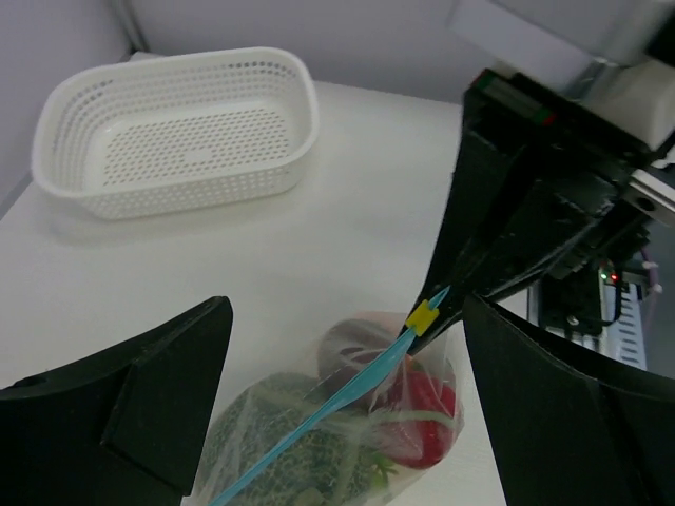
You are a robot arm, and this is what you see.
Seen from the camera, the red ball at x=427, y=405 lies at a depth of 26.2 cm.
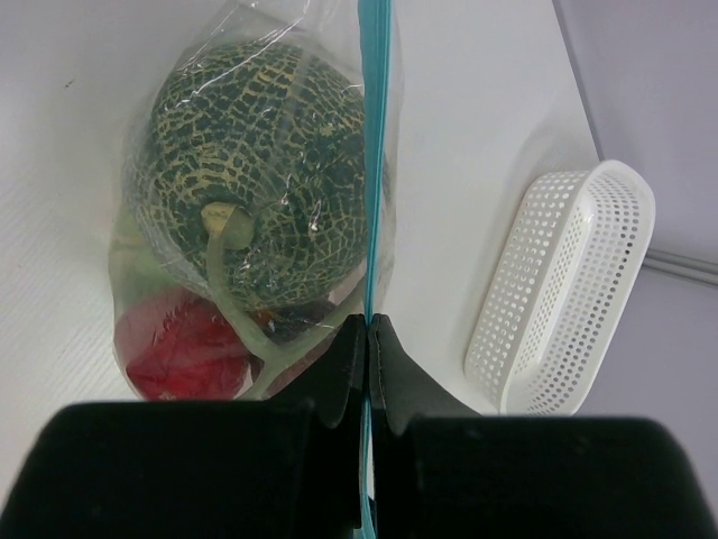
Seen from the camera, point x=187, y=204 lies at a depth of 21.6 cm.
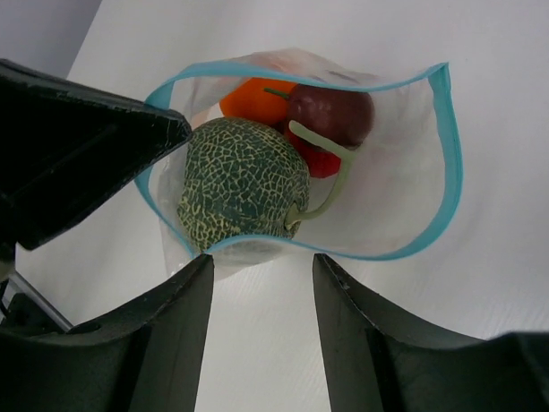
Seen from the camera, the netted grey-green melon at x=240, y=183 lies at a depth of 22.8 cm.
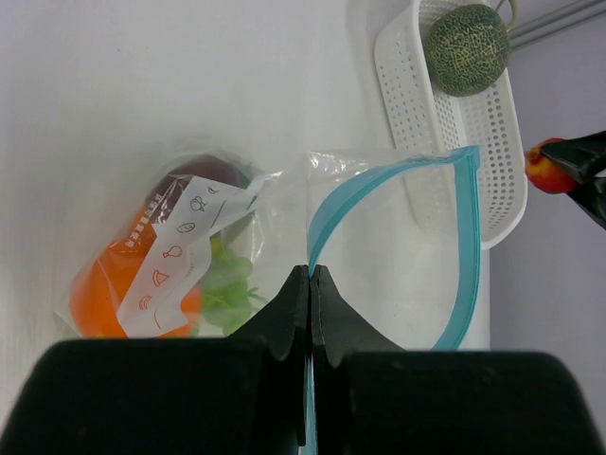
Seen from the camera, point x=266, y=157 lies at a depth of 38.5 cm.
